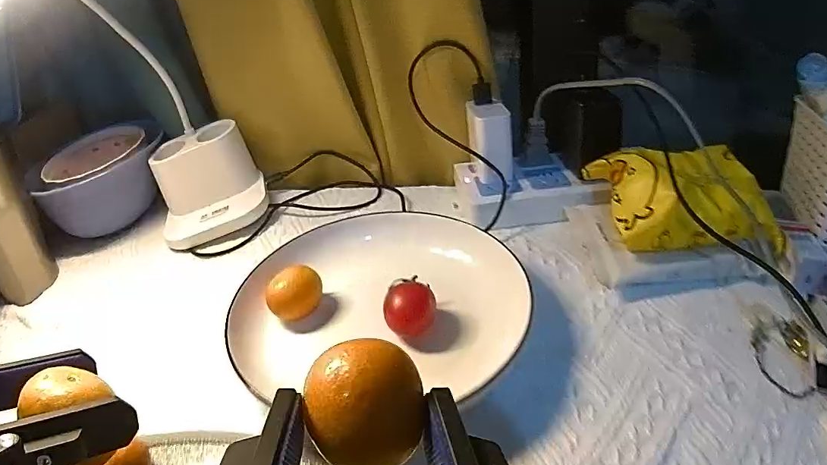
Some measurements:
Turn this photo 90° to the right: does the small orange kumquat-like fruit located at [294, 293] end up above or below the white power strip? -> Above.
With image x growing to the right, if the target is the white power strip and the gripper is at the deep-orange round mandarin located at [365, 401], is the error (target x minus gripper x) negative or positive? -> Positive.
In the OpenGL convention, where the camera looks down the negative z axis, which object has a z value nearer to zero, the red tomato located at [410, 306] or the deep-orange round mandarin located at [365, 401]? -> The deep-orange round mandarin.
